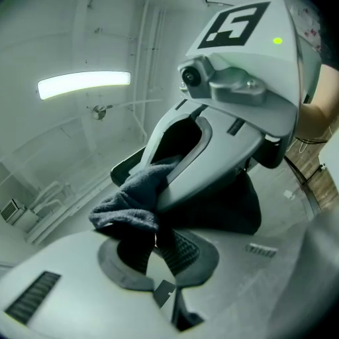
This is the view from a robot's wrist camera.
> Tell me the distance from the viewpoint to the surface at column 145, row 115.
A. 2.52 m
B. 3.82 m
A
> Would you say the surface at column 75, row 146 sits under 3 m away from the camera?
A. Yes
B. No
A
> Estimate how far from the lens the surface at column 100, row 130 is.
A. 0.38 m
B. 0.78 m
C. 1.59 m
C
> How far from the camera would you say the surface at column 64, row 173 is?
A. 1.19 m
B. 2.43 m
A
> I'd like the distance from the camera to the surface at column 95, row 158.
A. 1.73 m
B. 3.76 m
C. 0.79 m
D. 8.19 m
A
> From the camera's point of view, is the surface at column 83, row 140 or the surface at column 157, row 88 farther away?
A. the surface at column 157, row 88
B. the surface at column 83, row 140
A
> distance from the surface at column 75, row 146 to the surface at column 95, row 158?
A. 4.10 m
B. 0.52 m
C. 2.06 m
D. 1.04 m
B
